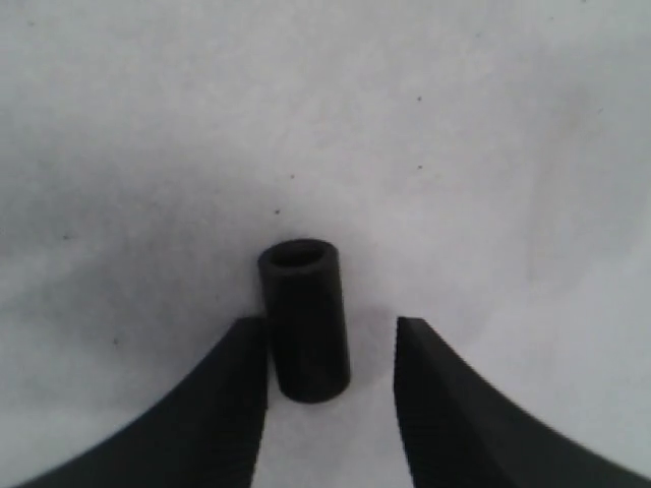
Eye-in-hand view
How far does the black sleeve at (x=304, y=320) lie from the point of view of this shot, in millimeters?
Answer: 108 mm
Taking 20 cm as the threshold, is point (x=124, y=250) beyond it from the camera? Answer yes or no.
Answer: No
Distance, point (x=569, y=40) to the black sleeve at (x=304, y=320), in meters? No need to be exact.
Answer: 0.10 m
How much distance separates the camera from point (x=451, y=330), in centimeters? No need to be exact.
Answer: 15 cm
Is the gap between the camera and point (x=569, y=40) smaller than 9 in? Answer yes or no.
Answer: Yes
